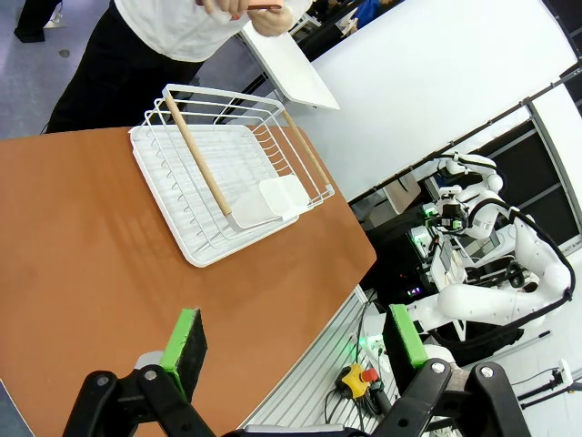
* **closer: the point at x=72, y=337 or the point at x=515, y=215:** The point at x=72, y=337.
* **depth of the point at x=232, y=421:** 0.475 metres.
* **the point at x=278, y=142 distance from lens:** 1.048 metres.
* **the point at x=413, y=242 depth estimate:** 2.001 metres.
